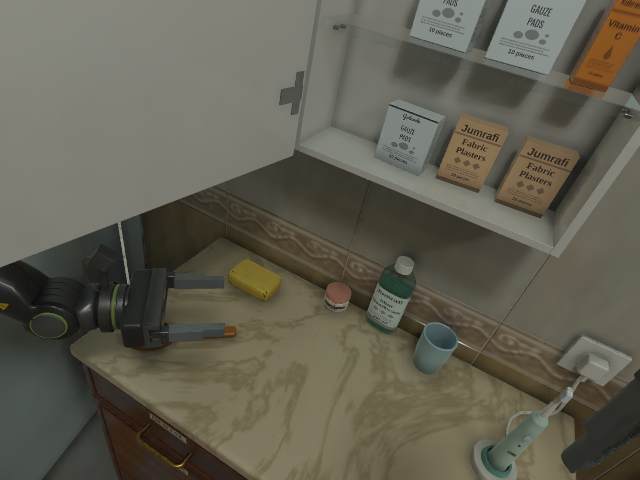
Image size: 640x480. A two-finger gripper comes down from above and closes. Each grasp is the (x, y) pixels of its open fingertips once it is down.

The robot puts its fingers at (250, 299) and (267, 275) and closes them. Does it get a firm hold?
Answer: Yes

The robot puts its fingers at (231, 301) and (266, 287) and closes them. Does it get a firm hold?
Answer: No

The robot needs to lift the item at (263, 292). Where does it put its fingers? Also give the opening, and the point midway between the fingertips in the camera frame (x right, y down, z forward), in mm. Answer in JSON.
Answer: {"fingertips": [[248, 298], [281, 284]], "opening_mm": 89, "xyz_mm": [-123, 116, 891]}

